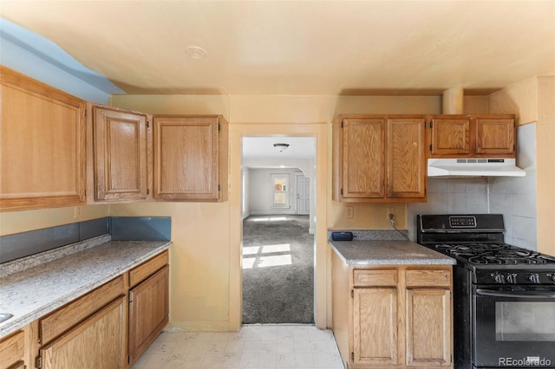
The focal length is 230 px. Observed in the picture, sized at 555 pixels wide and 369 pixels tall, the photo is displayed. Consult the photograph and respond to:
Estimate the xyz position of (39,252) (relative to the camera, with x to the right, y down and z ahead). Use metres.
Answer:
(-1.67, 0.48, 1.62)

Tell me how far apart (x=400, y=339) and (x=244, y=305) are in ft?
5.66

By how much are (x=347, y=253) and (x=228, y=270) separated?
3.87 feet

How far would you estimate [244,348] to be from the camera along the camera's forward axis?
2.04 m

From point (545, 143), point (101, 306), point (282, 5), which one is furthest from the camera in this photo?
point (545, 143)

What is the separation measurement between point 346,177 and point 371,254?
2.12 feet

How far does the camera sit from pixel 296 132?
229cm

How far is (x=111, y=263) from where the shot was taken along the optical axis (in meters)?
1.62

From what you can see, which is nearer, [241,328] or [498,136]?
[498,136]

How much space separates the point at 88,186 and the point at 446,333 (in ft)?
9.00

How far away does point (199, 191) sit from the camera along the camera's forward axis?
2021 mm

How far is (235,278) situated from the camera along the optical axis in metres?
2.29

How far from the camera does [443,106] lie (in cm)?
217

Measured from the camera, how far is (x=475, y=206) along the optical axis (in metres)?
2.22

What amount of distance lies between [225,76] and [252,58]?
1.26ft

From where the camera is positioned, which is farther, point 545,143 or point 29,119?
point 545,143

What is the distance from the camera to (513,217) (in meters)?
2.05

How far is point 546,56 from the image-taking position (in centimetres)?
158

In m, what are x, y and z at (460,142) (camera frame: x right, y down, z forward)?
(1.54, -0.35, 1.95)

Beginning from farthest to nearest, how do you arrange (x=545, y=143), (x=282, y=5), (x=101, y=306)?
(x=545, y=143)
(x=101, y=306)
(x=282, y=5)

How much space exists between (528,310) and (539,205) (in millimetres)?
867

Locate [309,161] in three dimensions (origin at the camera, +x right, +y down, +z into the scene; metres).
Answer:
(1.06, -0.77, 7.79)
